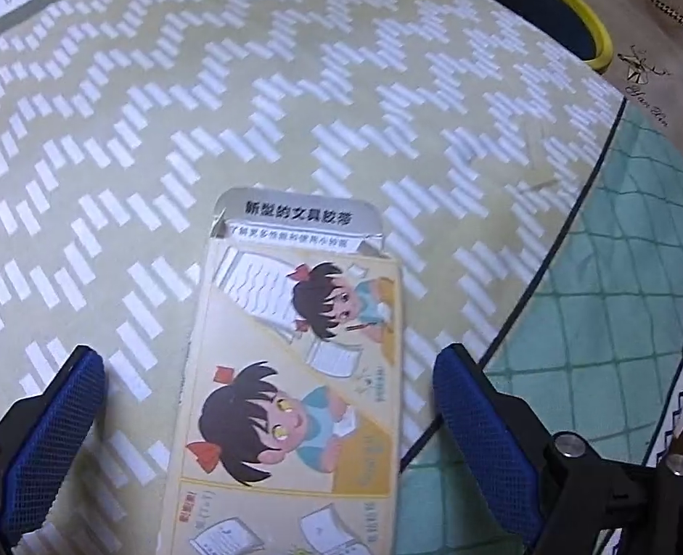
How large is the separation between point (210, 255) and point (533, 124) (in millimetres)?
157

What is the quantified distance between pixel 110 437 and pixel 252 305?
0.184ft

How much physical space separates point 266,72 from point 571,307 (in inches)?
6.01

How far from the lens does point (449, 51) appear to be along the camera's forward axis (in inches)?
7.92

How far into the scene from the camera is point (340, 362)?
4.91 inches

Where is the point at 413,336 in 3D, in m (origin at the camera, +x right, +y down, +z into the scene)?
(0.022, 0.018, 0.135)

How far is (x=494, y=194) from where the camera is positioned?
165mm

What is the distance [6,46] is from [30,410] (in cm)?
19.8

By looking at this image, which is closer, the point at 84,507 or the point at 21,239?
the point at 84,507

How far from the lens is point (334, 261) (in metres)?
0.14

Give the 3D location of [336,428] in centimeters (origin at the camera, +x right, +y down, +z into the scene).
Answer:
(0.0, 4.1, 11.6)

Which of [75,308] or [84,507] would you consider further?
[75,308]

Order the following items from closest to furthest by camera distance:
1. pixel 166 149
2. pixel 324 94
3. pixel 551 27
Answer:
pixel 166 149, pixel 324 94, pixel 551 27

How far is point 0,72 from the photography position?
0.15 meters

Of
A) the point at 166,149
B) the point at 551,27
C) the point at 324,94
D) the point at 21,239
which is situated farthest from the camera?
the point at 551,27

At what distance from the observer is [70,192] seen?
13.2cm

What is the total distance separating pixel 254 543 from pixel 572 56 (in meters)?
0.29

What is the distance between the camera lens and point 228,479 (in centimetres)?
10.6

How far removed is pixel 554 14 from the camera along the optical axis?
0.40 m

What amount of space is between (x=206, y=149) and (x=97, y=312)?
70 mm

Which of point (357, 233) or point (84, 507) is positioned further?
point (357, 233)

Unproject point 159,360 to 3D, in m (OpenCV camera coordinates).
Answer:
(-0.050, 0.024, 0.117)

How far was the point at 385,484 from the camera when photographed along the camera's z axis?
11.2 cm
